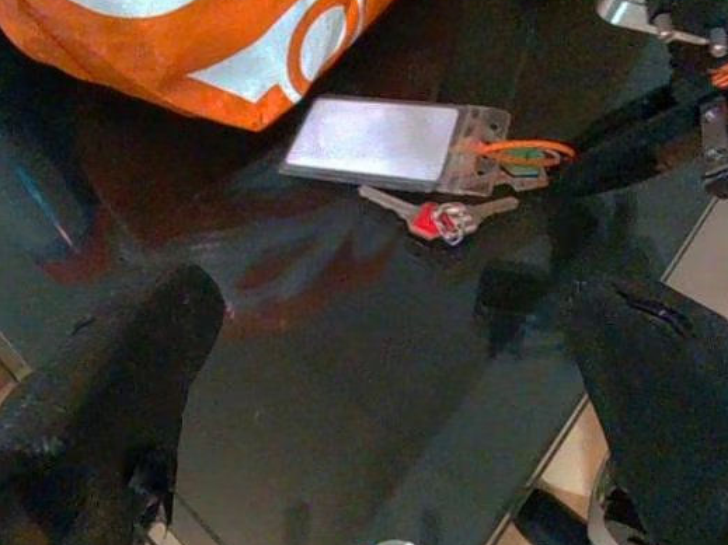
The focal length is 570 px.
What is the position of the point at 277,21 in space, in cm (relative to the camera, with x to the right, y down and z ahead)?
(-4.1, -11.8, 26.1)

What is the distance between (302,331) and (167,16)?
0.147 metres

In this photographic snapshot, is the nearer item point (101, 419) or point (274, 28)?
point (101, 419)

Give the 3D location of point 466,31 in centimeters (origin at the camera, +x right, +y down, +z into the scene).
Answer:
(6.4, -15.2, 35.5)

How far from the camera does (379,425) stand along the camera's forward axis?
0.239 m

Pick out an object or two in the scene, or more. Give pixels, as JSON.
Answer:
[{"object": "clear card holder", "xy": [376, 139]}]

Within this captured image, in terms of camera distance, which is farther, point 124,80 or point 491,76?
point 491,76

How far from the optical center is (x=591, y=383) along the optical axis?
0.098 meters

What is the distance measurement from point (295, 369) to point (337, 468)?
4.5 centimetres

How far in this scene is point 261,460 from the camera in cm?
23.3

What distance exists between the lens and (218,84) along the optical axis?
0.268m

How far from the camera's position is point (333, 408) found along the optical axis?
242 mm

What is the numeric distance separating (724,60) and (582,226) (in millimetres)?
115

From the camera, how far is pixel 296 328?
259mm

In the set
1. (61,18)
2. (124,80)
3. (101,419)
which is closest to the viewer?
(101,419)

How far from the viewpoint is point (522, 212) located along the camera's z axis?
28.4cm

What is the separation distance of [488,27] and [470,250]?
16.8cm

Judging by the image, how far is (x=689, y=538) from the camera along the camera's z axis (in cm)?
7.2
